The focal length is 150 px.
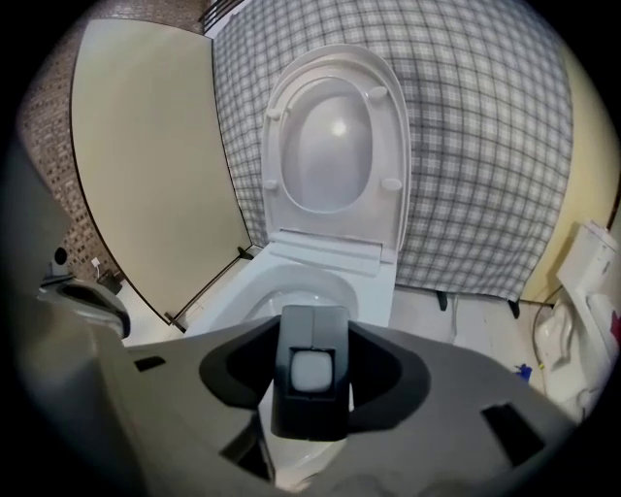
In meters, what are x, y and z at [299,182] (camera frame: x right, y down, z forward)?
(-0.034, -0.189, 0.400)

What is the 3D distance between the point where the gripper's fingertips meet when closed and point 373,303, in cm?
19.6

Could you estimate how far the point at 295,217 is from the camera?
40.0 cm

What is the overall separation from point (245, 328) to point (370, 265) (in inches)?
11.58

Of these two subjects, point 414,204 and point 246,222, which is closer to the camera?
point 414,204

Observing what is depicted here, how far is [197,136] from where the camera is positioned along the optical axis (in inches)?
26.10

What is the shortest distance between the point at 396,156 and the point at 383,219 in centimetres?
13.4

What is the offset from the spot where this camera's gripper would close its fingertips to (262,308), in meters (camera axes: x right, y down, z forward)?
(-0.130, 0.118, 0.278)

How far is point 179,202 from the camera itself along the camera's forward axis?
697 millimetres

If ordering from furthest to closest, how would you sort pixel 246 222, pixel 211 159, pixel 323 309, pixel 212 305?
pixel 246 222
pixel 211 159
pixel 212 305
pixel 323 309

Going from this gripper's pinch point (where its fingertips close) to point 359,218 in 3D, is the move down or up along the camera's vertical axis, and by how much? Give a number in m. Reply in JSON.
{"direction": "up", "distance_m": 0.119}

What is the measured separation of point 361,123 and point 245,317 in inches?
21.49

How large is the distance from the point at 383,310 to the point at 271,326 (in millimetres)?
224

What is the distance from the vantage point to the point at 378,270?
0.31 m

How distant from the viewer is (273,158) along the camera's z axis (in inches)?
13.64

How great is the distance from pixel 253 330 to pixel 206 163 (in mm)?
1146

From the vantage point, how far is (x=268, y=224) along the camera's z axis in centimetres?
44.3

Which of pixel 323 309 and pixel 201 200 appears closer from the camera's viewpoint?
pixel 323 309

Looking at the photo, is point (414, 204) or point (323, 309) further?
point (414, 204)

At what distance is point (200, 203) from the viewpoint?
0.81m

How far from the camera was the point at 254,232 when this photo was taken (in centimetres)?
114.2

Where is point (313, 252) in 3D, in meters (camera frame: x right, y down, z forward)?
(0.007, 0.014, 0.381)

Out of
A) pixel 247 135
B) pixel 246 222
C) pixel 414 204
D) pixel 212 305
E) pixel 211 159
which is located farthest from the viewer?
pixel 246 222

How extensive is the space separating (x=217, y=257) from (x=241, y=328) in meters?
1.12

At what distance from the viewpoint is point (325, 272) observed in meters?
0.35

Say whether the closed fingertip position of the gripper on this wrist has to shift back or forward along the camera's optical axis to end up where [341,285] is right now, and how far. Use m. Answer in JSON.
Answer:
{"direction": "forward", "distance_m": 0.226}

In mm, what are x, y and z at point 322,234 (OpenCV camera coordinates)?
(31, -35, 386)
